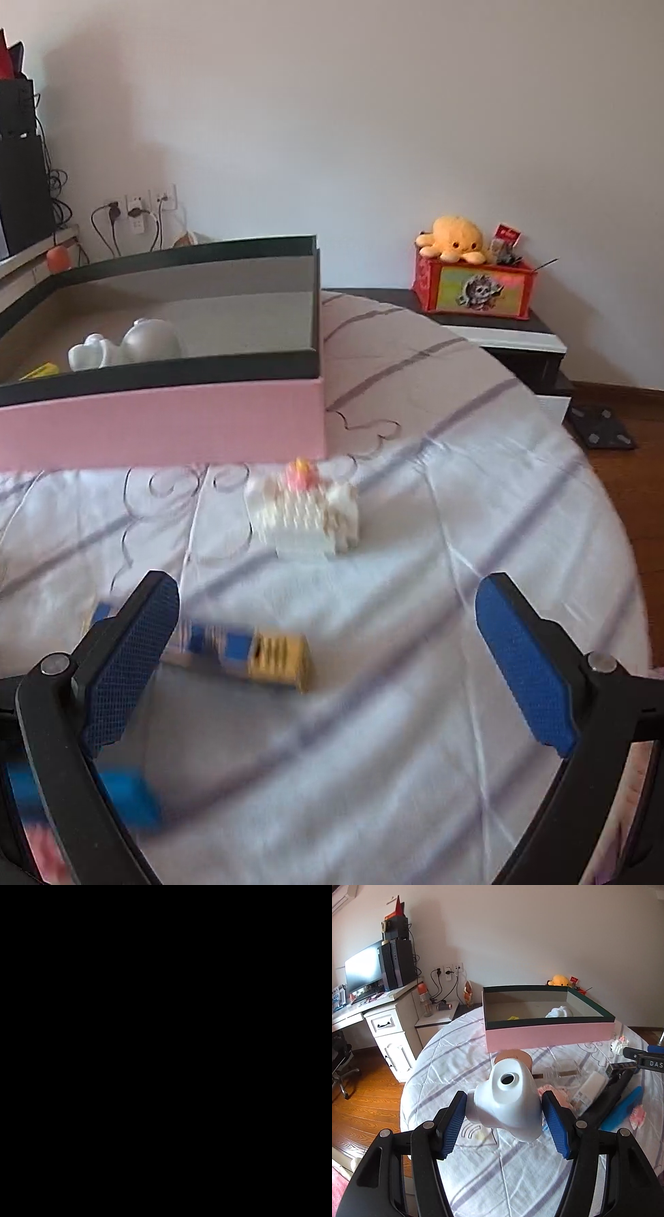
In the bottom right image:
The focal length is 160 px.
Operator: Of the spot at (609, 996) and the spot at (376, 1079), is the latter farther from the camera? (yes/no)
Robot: no
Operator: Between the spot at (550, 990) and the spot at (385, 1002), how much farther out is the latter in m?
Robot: approximately 0.304 m
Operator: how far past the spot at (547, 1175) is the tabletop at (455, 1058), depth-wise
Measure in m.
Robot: approximately 0.154 m
